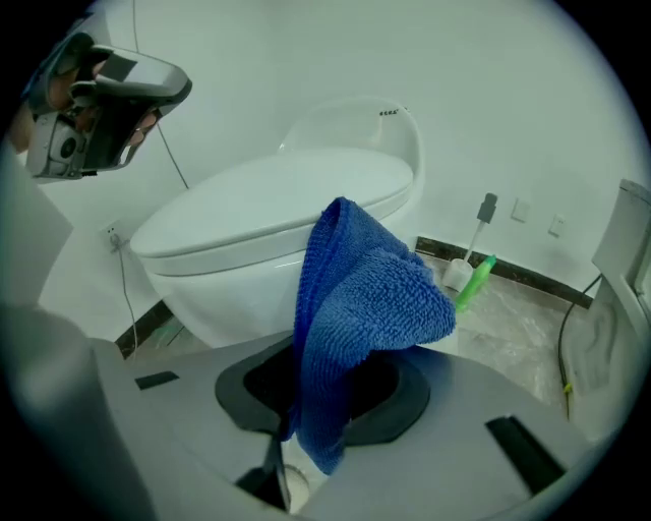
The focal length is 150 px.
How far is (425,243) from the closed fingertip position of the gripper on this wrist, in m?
0.81

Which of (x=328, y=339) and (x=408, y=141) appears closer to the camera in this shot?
(x=328, y=339)

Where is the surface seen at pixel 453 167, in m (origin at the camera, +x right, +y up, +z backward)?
(0.537, 0.384, -0.481)

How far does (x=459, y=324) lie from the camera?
1.394 ft

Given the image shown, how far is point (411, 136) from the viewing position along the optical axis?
0.890ft

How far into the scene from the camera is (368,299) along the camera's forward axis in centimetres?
7.3

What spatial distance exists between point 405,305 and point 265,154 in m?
0.58

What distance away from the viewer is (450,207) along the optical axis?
0.56 m

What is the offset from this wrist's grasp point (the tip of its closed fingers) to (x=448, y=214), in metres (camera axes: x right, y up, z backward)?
(0.563, 0.254, -0.471)

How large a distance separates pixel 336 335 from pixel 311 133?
0.54 meters

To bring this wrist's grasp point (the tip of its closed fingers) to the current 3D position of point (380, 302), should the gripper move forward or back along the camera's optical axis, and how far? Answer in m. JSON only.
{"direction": "back", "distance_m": 0.036}

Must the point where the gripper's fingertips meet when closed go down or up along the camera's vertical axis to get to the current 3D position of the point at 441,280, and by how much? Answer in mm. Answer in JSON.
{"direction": "down", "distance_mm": 47}

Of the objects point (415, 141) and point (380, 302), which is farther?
point (415, 141)

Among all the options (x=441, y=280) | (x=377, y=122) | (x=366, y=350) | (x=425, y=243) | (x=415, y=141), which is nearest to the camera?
(x=366, y=350)

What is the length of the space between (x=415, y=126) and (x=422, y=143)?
2.40 inches

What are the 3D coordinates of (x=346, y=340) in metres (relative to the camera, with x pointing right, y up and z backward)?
(0.009, -0.037, -0.064)

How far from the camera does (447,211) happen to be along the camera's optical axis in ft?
1.88

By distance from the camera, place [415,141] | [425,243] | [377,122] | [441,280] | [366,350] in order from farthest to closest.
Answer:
[425,243] > [441,280] > [377,122] > [415,141] > [366,350]

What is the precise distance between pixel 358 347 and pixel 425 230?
799mm

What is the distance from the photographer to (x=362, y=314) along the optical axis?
0.07 m

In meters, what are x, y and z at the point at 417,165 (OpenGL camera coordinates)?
(0.175, 0.178, -0.242)

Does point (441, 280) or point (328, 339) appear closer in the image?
point (328, 339)

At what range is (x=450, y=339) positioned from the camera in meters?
0.40

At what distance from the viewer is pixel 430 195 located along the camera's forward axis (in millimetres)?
577

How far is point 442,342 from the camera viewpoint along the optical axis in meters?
0.39

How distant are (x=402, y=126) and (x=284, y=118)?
368mm
